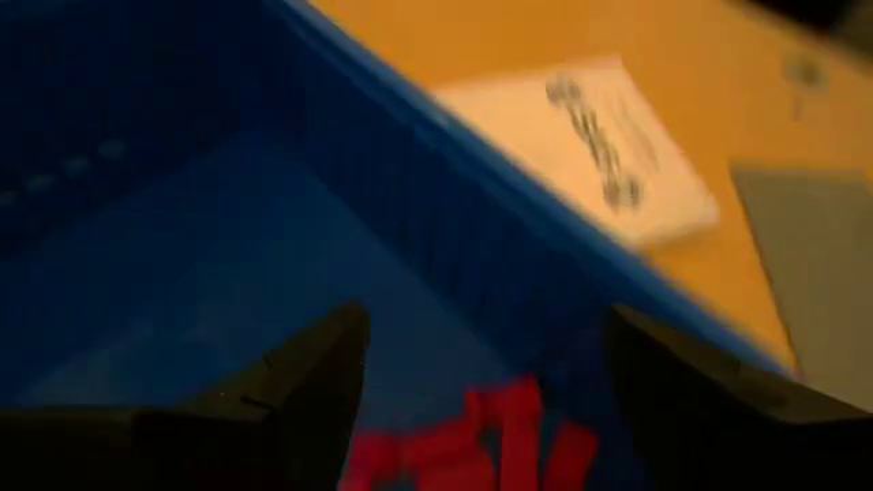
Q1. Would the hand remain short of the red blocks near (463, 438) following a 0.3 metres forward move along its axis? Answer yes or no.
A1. no

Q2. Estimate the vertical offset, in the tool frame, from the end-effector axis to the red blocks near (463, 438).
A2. 0.209 metres down

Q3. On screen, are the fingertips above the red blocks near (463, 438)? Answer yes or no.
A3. yes

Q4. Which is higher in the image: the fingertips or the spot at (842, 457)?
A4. the fingertips

